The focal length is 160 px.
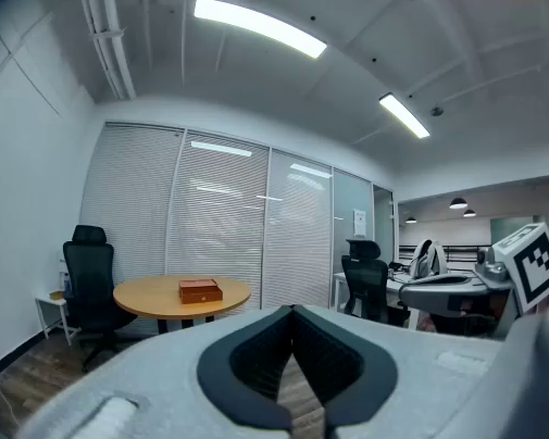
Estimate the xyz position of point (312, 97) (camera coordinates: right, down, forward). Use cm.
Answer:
(62.0, -221.2, 251.8)

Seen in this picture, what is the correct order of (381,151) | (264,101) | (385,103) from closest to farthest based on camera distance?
(385,103) < (264,101) < (381,151)

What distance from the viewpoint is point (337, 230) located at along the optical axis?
251.6 cm

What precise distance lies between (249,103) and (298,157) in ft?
3.528

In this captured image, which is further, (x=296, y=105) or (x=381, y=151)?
(x=381, y=151)

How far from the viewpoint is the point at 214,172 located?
1.893 m

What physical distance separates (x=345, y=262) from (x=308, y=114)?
250.9 cm

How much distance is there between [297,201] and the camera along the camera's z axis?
2284mm

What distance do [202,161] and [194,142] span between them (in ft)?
0.868

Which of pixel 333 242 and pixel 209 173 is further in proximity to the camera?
pixel 333 242

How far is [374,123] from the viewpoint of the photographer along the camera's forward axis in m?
2.817

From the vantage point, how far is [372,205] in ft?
9.713

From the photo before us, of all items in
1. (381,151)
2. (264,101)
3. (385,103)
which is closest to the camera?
(385,103)

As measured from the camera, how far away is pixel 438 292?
0.110 meters

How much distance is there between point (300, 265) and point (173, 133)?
7.727 ft

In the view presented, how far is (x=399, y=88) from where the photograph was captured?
6.227 ft

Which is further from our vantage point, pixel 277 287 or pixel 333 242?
pixel 333 242

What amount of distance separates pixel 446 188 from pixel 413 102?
6.211 ft

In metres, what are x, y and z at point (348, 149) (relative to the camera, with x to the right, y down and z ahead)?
(1.401, -1.386, 2.850)

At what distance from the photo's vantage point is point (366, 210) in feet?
9.395

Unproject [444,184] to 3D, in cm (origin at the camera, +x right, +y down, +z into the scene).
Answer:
(354.9, -80.9, 237.5)

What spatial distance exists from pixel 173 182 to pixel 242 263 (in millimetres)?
1218

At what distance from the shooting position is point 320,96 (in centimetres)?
246.3
